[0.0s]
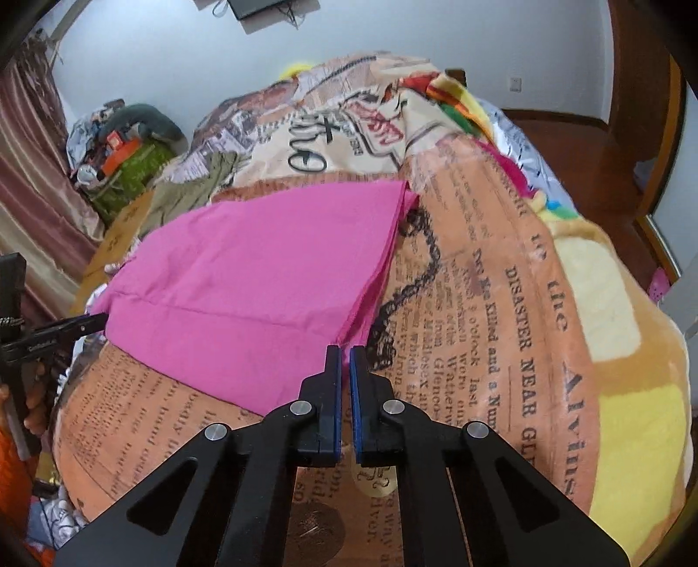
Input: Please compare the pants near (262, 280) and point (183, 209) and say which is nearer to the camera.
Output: pants near (262, 280)
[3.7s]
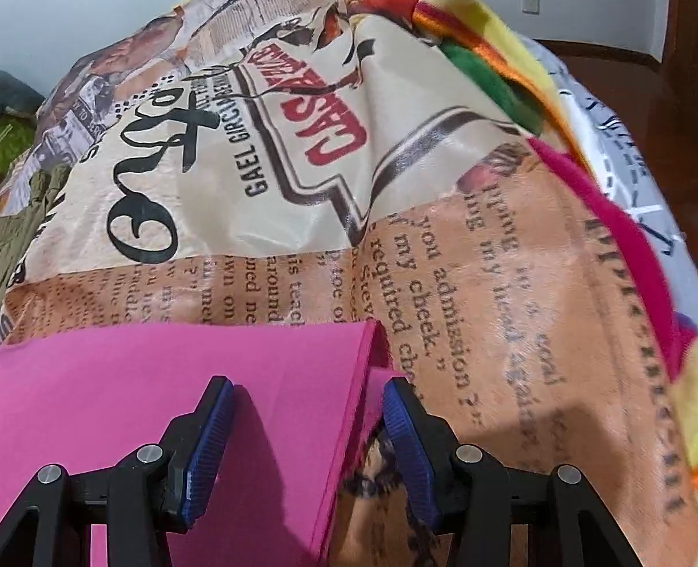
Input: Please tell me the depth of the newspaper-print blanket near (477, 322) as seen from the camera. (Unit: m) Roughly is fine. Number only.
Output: 0.13
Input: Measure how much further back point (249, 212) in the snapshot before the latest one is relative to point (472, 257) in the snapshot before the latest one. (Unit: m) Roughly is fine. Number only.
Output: 0.05
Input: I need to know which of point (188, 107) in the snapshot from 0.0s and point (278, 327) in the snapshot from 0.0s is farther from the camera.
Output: point (188, 107) in the snapshot from 0.0s
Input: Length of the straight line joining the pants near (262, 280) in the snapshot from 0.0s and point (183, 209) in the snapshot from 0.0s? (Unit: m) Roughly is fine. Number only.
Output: 0.39
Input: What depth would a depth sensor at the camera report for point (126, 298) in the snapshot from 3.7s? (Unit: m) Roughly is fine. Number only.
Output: 0.16
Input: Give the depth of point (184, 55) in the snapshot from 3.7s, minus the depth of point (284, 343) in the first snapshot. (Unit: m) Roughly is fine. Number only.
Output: 0.24
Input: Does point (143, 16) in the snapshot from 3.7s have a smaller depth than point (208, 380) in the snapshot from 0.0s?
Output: no
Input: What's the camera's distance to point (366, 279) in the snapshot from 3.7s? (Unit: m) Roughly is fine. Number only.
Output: 0.16
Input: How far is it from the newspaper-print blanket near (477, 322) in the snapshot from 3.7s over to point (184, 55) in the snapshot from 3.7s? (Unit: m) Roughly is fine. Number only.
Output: 0.51
